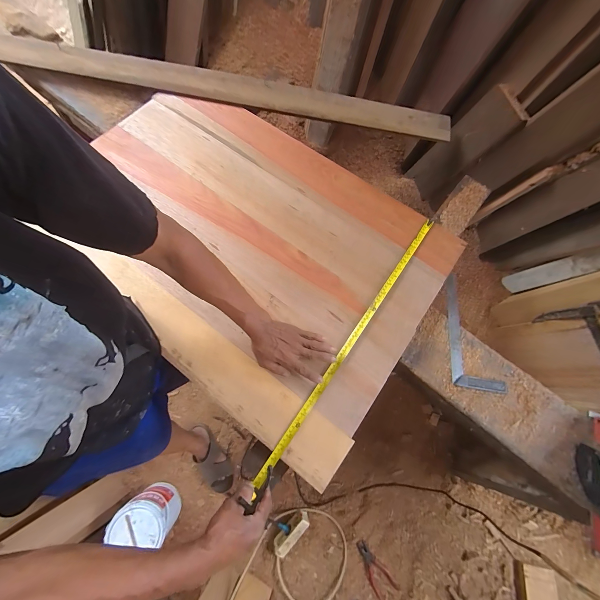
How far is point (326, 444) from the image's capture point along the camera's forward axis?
0.534 m

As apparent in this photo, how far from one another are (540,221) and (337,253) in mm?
735

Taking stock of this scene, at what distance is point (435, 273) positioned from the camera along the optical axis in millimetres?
658

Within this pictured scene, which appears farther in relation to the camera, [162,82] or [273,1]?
[273,1]

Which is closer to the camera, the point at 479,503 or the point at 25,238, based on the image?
the point at 25,238

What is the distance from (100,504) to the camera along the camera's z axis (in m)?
0.975

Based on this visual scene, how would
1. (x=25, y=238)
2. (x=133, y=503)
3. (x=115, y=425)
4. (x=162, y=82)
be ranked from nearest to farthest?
(x=25, y=238)
(x=115, y=425)
(x=162, y=82)
(x=133, y=503)

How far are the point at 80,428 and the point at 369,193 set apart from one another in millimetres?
745

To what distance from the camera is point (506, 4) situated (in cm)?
71.5

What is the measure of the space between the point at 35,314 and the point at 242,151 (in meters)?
0.677

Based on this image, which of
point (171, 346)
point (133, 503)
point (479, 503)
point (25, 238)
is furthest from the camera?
point (479, 503)

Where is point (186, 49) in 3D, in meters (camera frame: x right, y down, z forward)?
(-0.490, -1.083, 1.147)

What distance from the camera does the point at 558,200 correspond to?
82.0 centimetres

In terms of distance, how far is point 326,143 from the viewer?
1.063 meters

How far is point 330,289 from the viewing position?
0.643 metres

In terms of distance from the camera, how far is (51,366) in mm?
270

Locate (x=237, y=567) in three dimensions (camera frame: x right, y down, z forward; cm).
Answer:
(-22.8, 97.9, 97.2)

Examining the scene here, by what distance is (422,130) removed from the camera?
2.578 feet

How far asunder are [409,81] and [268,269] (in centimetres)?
116.6

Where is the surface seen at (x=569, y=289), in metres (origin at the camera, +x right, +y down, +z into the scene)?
(0.886, -0.035, 0.872)

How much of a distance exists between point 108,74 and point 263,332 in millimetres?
940

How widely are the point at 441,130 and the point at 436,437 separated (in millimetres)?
1123
